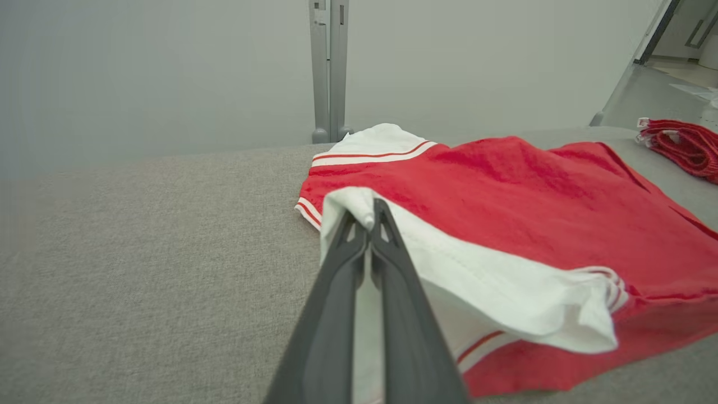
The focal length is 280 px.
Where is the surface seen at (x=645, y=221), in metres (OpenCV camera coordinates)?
(0.273, 0.028, 0.250)

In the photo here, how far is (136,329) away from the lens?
16.1cm

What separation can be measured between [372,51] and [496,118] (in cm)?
45.1

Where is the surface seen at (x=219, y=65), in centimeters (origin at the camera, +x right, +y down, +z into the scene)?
(-28.1, -25.3, 53.5)

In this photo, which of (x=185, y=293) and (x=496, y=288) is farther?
(x=185, y=293)

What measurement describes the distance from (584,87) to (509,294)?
42.20 inches

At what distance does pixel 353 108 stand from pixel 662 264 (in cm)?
59.7

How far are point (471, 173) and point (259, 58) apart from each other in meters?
0.482

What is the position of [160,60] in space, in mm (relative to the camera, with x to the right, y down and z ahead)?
(-378, -249, 498)

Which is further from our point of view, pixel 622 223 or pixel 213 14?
pixel 213 14

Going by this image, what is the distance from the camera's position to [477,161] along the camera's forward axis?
30.3 centimetres

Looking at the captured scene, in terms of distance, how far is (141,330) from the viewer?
160 mm

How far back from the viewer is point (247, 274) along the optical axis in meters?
0.195

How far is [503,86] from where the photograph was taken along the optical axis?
0.758 metres

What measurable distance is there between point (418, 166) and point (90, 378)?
0.976 feet

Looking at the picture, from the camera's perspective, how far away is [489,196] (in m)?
0.271

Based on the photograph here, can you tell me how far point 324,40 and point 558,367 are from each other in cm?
61.8

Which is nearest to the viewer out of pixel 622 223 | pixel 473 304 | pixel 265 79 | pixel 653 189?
pixel 473 304

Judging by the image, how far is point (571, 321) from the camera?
0.313ft

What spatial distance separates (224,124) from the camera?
0.604m

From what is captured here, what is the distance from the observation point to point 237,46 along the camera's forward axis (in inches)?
20.61

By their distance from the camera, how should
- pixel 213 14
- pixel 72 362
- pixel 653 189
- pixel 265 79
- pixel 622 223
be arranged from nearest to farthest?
pixel 72 362 < pixel 622 223 < pixel 653 189 < pixel 213 14 < pixel 265 79
